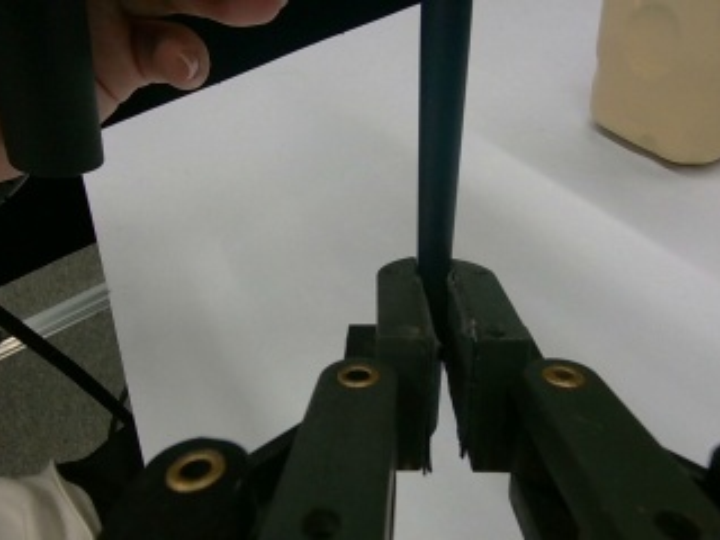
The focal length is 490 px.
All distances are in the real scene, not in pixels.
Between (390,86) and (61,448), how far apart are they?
1.090 metres

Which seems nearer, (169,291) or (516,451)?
(516,451)

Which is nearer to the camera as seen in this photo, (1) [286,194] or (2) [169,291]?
(2) [169,291]

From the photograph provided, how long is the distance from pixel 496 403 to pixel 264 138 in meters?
0.317

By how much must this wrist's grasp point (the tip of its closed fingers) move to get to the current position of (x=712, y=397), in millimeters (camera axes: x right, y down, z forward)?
(108, 38, 52)

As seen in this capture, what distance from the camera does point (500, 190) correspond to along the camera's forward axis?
0.264m

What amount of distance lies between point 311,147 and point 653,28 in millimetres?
207

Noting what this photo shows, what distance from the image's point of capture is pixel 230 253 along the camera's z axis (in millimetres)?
274

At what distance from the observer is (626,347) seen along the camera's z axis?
18.4 cm

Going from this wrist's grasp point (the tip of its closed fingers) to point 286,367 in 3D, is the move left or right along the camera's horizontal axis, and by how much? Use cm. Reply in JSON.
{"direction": "left", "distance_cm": 4.7}

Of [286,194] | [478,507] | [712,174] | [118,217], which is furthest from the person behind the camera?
[118,217]

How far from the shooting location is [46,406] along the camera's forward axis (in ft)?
3.792

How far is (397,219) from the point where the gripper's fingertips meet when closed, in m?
0.157

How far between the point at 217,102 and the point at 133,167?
93 millimetres

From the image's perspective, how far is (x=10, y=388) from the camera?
3.978 ft

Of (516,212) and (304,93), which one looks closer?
(516,212)

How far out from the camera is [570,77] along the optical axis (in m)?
0.330

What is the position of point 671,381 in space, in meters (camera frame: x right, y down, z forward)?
(0.114, 0.041, 0.171)

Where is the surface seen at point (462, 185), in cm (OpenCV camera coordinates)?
(5.8, -4.7, 27.2)

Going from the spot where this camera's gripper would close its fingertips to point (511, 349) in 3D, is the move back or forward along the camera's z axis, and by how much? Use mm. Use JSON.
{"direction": "back", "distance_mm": 40}

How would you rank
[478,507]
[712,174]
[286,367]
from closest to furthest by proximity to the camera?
1. [478,507]
2. [286,367]
3. [712,174]

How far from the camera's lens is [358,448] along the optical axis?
5.4cm

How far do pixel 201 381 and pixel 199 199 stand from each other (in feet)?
0.465

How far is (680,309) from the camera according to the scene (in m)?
0.190

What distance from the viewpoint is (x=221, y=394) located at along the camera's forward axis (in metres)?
0.211

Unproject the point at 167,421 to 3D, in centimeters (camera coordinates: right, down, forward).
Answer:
(-8.0, 6.3, 20.8)

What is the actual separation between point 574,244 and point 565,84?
157 millimetres
